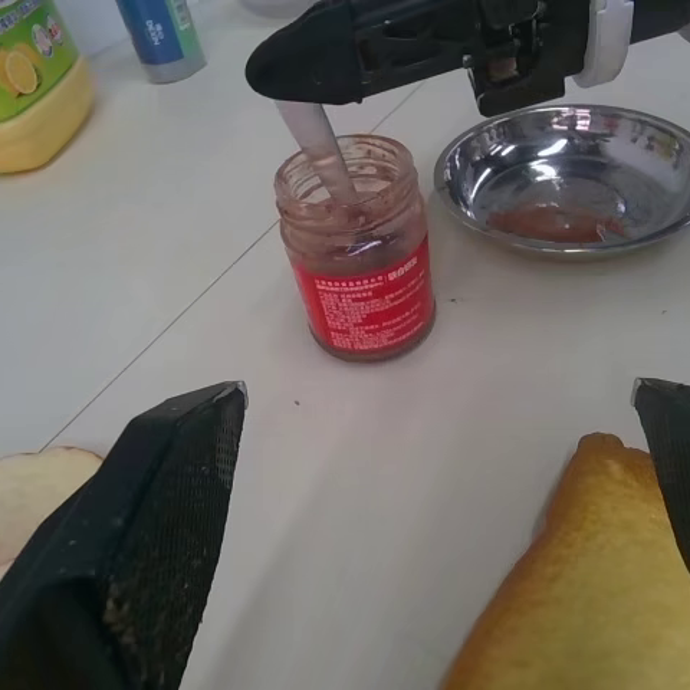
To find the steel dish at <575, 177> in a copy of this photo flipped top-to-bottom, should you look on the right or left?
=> Right.
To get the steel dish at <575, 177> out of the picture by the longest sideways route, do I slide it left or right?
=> Left.
